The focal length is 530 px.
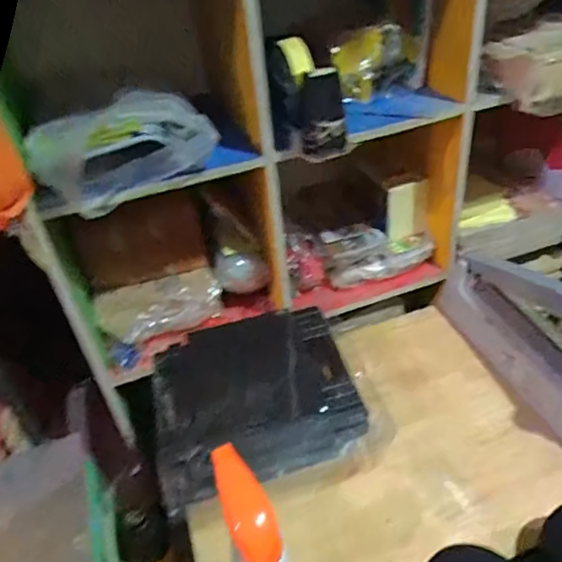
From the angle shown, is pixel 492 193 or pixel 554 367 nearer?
pixel 554 367

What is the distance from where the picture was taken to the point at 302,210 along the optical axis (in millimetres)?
1099

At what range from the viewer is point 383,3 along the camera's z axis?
848 mm

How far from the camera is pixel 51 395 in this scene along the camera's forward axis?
106.4 cm

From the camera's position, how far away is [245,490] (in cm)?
43.3

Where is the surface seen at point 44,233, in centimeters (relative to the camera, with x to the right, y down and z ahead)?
(-28.3, -5.7, 63.0)

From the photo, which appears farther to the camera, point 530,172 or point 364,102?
point 530,172

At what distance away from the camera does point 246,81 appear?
2.089ft

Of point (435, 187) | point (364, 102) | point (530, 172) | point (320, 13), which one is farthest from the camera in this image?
point (530, 172)

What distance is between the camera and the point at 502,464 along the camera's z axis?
68.1cm

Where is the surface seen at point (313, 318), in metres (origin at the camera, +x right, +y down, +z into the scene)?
(0.047, 0.055, 0.767)

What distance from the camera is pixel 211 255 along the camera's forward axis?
86.8 centimetres

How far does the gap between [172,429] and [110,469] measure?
1.479ft

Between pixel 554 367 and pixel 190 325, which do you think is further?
pixel 190 325

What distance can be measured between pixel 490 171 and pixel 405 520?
824 millimetres

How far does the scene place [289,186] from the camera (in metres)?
1.06

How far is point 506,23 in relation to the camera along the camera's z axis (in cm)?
72.6

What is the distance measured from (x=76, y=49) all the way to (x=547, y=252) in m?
0.91

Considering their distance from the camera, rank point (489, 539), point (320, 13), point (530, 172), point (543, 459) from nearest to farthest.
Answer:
point (489, 539) < point (543, 459) < point (320, 13) < point (530, 172)

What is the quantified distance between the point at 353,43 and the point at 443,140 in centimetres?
19.4

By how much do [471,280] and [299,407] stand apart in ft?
1.14

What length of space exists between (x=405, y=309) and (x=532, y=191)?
0.32 m

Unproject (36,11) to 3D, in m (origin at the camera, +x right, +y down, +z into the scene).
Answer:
(-0.401, -0.443, 0.867)
